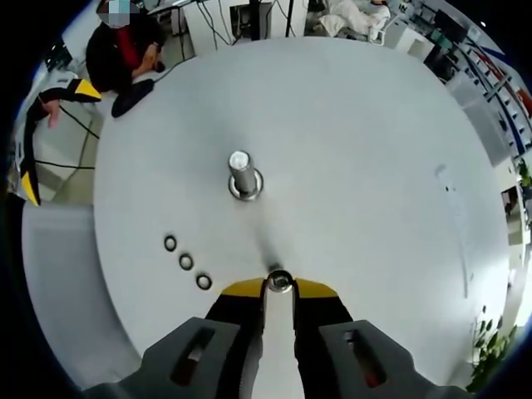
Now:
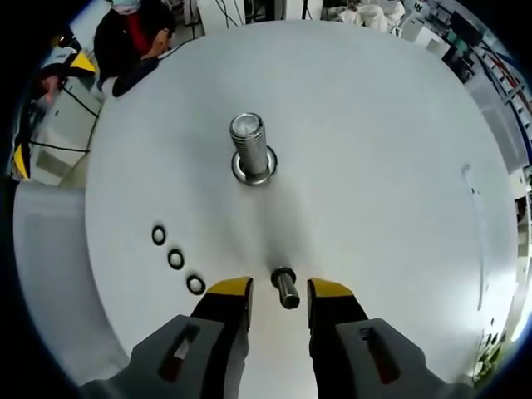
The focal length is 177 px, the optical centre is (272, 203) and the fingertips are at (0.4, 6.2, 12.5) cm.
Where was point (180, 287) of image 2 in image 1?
[190, 285]
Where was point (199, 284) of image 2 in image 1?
[206, 281]
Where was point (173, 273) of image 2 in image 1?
[183, 273]
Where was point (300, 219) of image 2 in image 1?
[286, 226]
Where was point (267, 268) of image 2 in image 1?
[265, 270]
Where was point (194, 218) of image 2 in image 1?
[199, 227]
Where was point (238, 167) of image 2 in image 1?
[234, 186]
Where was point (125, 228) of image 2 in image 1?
[138, 238]
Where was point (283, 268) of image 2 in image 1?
[278, 271]
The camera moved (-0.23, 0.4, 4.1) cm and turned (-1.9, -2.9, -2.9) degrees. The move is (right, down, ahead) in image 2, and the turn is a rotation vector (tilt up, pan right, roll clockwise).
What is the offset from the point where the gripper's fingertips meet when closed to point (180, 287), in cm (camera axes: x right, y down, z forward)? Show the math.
Match in image 1: (190, 285)
Lens distortion: too large to triangulate
Depth ~ 13.3 cm
Right of the camera ~ -8.4 cm
Down from the camera ~ 7.7 cm
From the fingertips = (right, down, depth) - fingertips = (-8.4, 7.7, 13.3) - (0.4, 6.2, 12.5) = (-8.8, 1.5, 0.8) cm
If I closed now, would that point be between the fingertips? no
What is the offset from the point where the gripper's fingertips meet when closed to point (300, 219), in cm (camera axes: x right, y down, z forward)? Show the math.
Match in image 1: (286, 226)
Lens distortion: small
Corrected for the turn = (286, 226) rotated by (1.9, 2.9, 2.9) degrees = (294, 221)
Shift in x = 294 - 300 = -6 px, too small to triangulate
Depth ~ 14.5 cm
Right of the camera = (x - centre x) * depth / focal length = (300 - 272) * 14.5 / 177 = 2.3 cm
Down from the camera = (y - centre y) * depth / focal length = (219 - 203) * 14.5 / 177 = 1.3 cm
From the fingertips = (right, down, depth) - fingertips = (2.3, 1.3, 14.5) - (0.4, 6.2, 12.5) = (1.9, -4.9, 2.0) cm
If I closed now, would that point be between the fingertips? no
